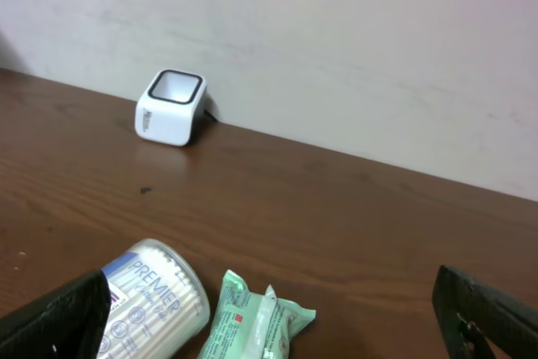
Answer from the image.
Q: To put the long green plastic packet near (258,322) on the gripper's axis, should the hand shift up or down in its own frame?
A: Down
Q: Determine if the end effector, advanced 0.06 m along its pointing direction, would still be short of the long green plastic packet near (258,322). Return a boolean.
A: True
